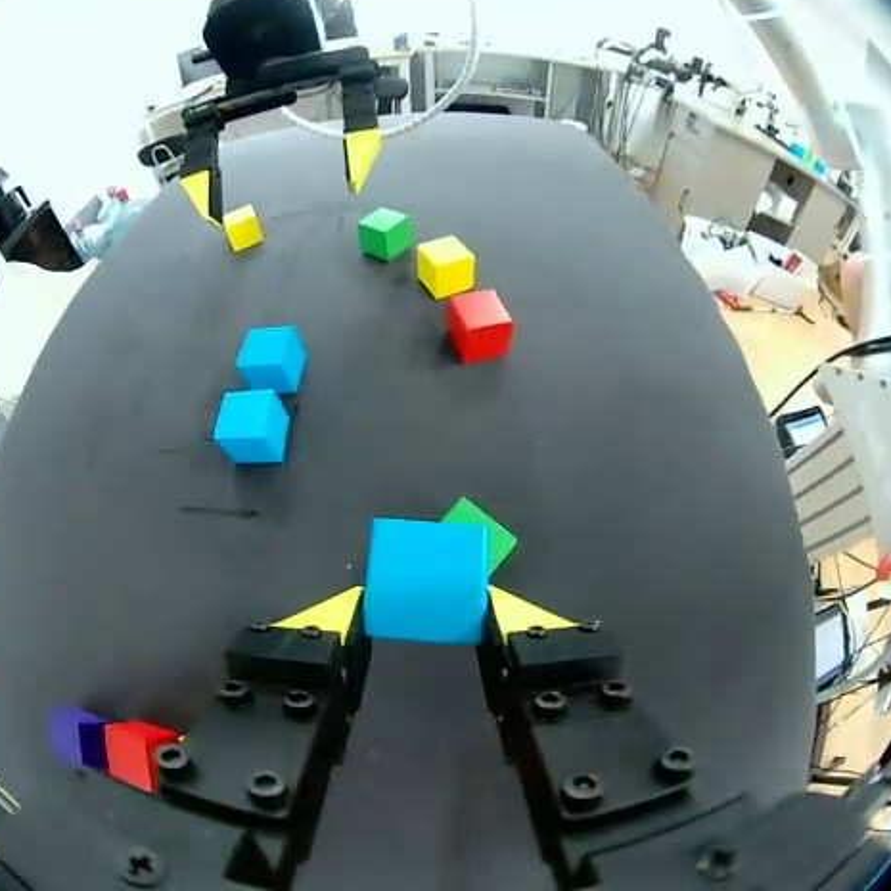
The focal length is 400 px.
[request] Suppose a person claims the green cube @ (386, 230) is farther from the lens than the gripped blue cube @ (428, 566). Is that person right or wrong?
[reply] right
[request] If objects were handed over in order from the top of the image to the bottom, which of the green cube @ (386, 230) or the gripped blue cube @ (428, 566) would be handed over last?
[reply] the gripped blue cube
